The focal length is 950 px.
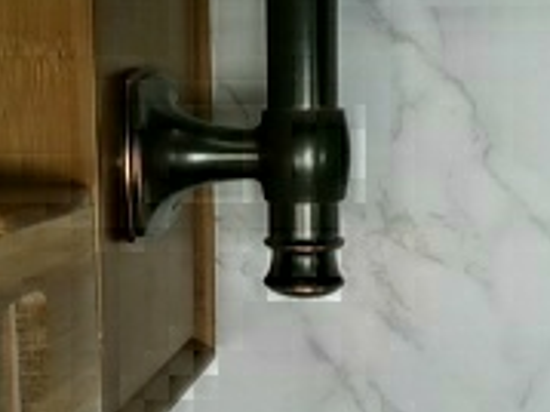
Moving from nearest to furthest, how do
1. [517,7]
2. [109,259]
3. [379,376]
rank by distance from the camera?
[109,259]
[517,7]
[379,376]

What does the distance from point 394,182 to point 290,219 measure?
8.9cm

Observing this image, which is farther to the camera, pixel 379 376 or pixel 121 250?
pixel 379 376

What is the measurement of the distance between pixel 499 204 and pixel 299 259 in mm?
105

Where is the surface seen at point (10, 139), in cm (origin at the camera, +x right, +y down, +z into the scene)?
(-6.7, -1.7, 24.1)

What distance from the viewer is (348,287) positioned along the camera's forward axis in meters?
0.363

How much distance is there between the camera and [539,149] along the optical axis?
0.343m

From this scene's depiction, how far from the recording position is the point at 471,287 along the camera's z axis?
35.5 cm

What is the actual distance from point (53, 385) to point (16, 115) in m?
0.069

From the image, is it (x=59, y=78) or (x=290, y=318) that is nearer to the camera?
(x=59, y=78)

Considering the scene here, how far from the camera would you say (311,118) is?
0.892 ft

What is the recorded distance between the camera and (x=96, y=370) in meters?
0.242

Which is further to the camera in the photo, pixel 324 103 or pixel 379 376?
pixel 379 376

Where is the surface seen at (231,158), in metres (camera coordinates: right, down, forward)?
(-0.013, -0.014, 0.279)

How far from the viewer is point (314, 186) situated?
27.4 cm

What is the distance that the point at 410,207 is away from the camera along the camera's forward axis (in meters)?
0.354

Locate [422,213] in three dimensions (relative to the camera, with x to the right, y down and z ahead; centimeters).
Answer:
(5.5, 0.3, 35.4)

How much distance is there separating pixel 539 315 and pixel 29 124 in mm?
204

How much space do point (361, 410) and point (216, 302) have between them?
0.069m

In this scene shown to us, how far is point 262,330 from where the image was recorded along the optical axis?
14.56 inches

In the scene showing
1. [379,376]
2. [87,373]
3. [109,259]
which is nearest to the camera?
[87,373]

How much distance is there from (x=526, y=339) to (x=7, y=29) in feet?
0.720

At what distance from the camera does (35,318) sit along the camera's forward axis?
0.688 ft
